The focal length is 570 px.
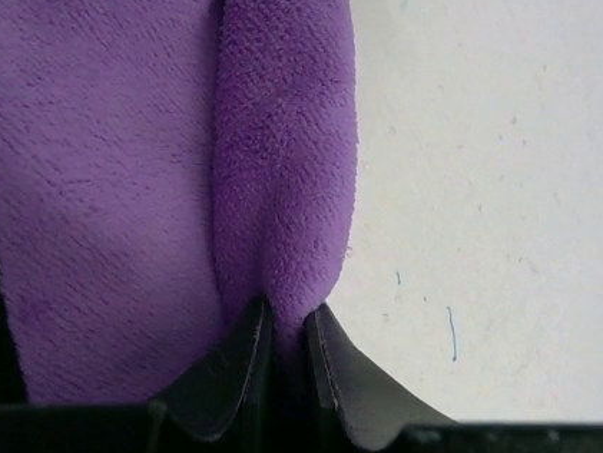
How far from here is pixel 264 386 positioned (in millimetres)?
104

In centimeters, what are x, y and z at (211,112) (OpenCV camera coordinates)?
(-2.5, -3.1, 15.5)

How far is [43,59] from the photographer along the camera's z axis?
0.127 m

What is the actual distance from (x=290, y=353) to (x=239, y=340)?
20mm

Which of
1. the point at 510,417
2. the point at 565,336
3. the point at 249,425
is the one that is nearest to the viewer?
the point at 249,425

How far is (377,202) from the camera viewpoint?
226 mm

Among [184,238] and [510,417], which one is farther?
[510,417]

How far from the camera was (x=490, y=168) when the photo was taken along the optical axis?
29.8 cm

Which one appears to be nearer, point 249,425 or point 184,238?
point 249,425

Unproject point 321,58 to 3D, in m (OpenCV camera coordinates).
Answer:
(0.005, -0.042, 0.143)

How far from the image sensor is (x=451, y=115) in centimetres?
27.5

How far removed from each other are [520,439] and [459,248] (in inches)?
9.49

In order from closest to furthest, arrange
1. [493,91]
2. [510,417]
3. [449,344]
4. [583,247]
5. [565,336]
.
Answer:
[449,344], [510,417], [493,91], [565,336], [583,247]

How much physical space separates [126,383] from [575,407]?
307 millimetres

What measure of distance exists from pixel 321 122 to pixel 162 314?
0.203 feet

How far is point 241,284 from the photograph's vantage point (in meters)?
0.143

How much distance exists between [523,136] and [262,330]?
0.866ft

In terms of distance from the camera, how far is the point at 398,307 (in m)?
0.228

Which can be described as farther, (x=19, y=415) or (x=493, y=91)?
(x=493, y=91)

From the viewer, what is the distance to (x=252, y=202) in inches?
5.50

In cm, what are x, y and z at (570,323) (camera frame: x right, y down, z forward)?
(17.0, 6.1, 35.3)

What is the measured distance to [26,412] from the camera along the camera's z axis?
0.113ft

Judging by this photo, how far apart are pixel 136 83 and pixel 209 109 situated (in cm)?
2.1
